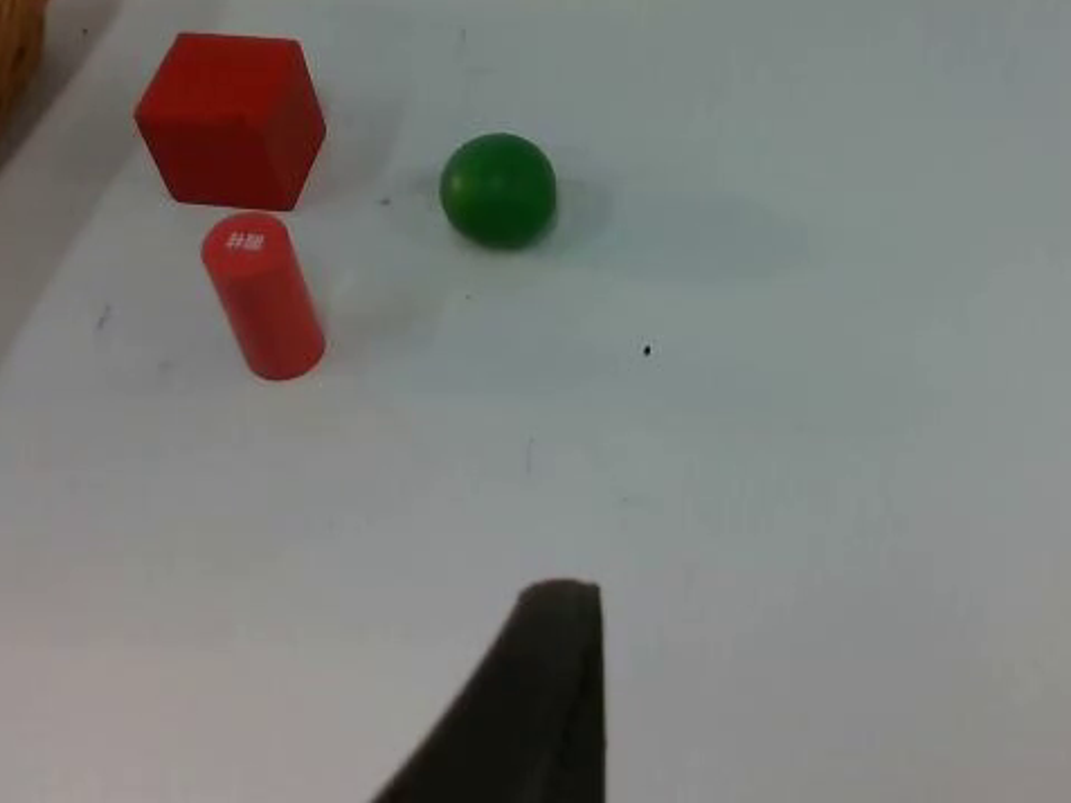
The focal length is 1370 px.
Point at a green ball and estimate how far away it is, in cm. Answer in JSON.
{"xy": [496, 183], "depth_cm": 49.9}
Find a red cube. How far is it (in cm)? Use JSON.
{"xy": [230, 118], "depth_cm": 50.6}
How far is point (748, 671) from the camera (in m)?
0.411
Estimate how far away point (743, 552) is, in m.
0.437
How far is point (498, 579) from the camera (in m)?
0.434
